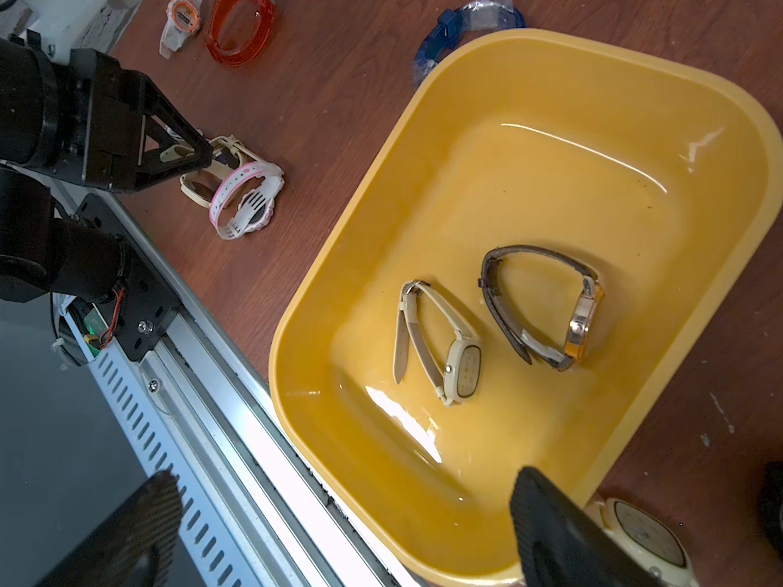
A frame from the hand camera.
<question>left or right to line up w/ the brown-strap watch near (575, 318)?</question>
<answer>Right.</answer>
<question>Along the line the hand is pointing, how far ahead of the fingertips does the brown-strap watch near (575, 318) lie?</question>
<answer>96mm.</answer>
